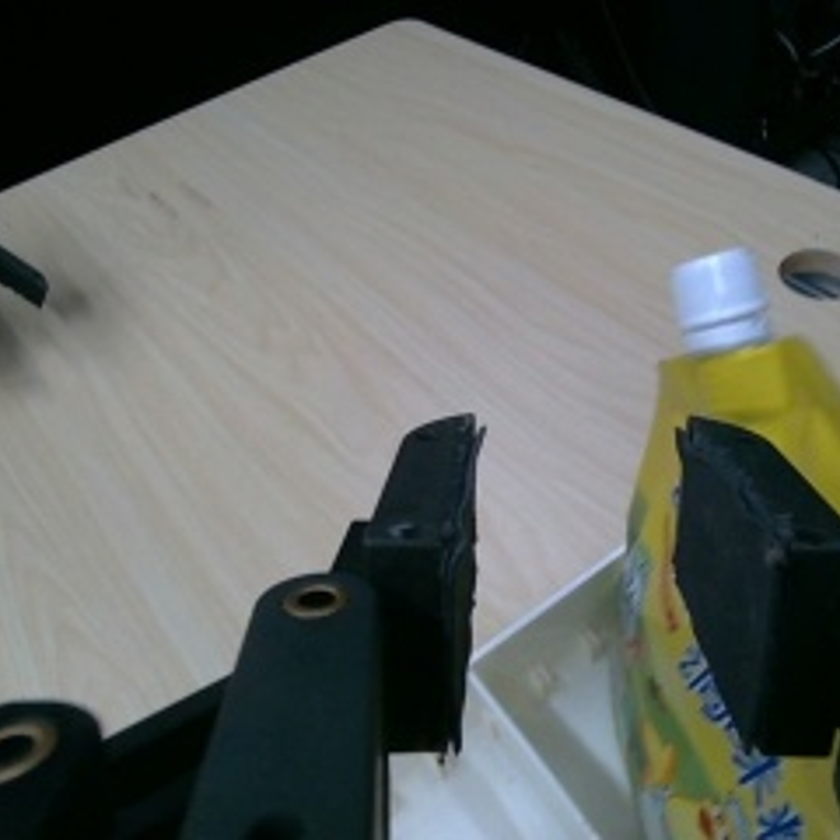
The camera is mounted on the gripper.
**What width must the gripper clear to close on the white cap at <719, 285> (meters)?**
Something like 0.02 meters.

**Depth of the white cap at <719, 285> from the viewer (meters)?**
That's 0.17 meters.

